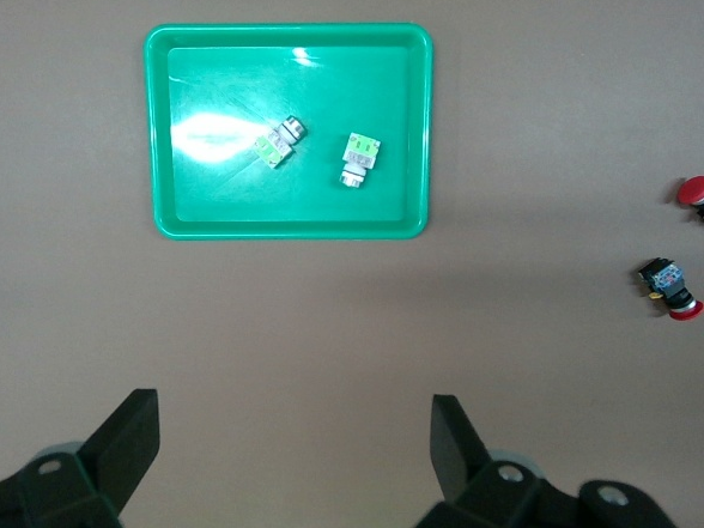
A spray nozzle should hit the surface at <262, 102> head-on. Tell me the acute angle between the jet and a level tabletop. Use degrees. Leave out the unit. 90
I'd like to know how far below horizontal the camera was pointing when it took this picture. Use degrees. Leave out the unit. 77
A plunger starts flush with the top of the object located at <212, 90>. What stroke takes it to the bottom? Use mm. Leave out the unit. 23
